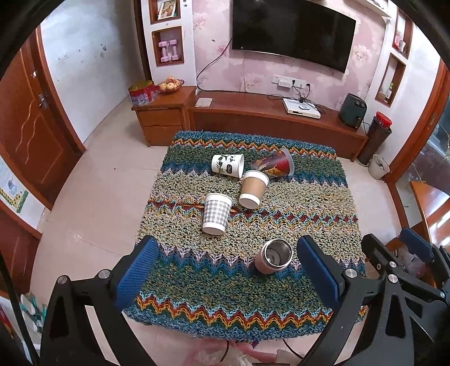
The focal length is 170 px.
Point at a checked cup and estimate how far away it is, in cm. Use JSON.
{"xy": [216, 213], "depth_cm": 39.0}
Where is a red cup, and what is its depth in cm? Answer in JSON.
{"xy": [274, 168], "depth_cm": 47.4}
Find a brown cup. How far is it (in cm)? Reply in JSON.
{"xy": [252, 189], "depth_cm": 42.6}
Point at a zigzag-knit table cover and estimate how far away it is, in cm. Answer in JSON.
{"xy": [214, 287], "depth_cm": 34.6}
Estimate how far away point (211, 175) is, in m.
0.530
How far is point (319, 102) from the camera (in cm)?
145.2
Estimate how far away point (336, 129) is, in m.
1.262
